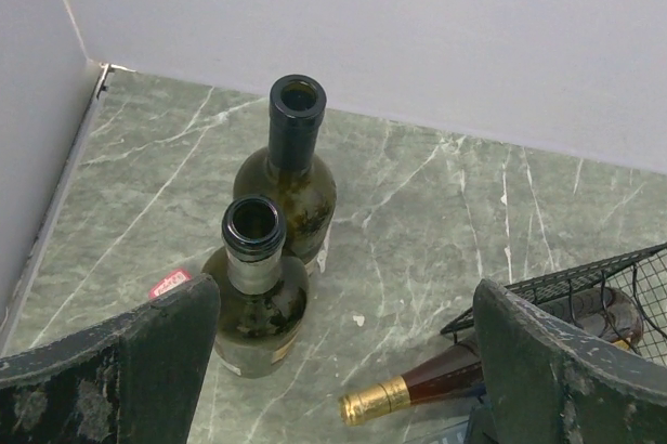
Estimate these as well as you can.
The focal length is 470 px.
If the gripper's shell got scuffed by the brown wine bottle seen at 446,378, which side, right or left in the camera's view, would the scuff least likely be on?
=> left
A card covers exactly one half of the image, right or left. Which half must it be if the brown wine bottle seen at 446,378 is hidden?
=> right
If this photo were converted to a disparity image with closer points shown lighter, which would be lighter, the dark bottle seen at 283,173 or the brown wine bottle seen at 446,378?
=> the dark bottle
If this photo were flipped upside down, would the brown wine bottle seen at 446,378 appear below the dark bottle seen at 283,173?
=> no
